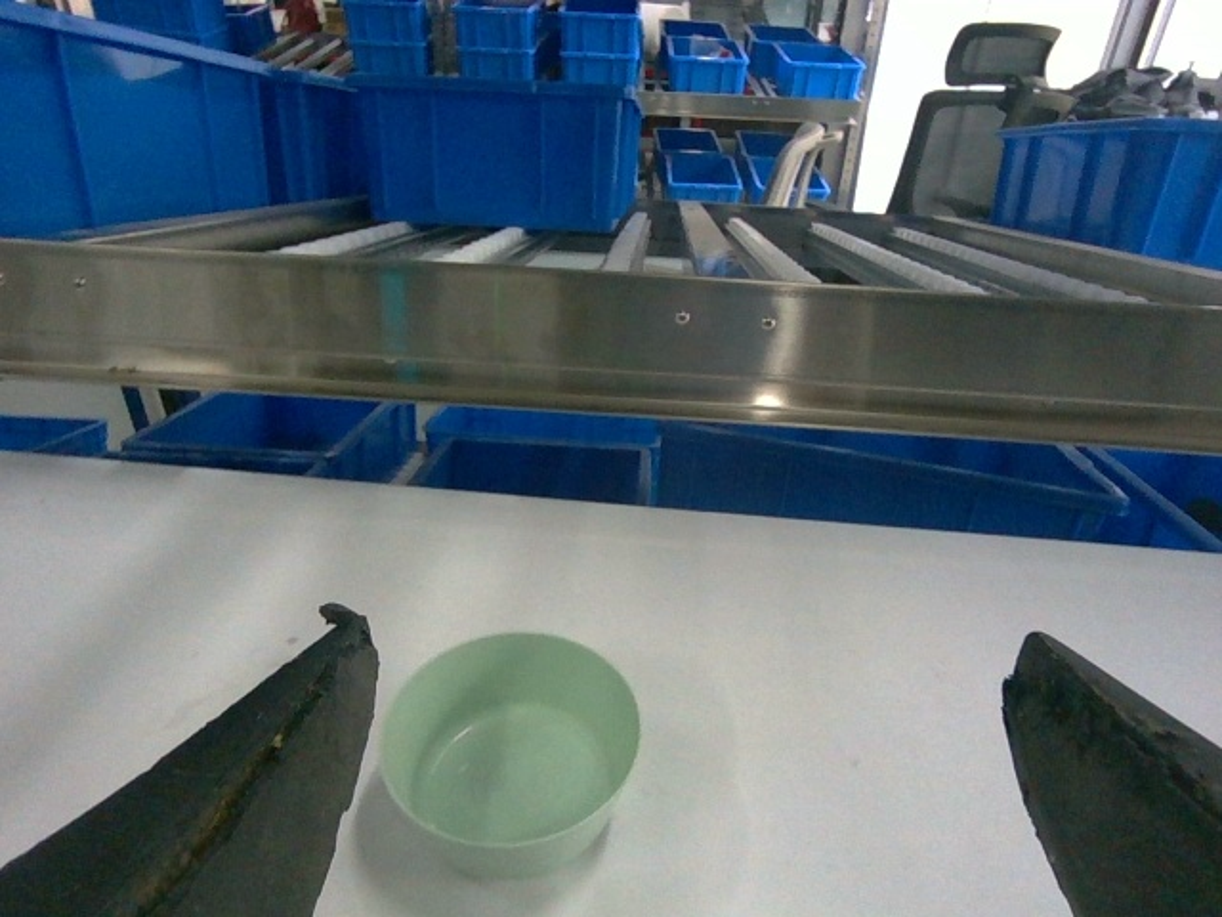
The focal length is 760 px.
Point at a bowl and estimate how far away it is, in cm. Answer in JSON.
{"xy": [510, 751], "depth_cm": 39.0}
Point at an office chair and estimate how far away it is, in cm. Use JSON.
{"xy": [965, 106], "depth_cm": 187.0}
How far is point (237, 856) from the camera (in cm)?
7.0
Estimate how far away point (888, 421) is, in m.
0.55
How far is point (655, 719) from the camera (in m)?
0.41
